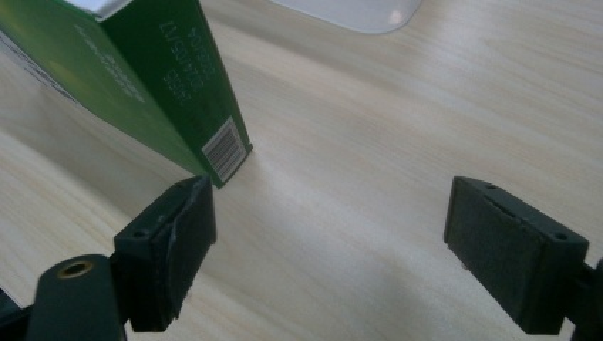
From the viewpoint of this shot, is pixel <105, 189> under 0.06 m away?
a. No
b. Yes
a
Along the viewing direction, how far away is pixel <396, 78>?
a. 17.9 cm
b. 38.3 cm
a
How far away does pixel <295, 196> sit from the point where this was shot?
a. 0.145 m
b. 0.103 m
a
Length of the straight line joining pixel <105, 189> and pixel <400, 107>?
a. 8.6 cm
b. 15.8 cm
b
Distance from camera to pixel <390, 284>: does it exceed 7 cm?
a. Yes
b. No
a
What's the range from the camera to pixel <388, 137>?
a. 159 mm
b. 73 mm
a
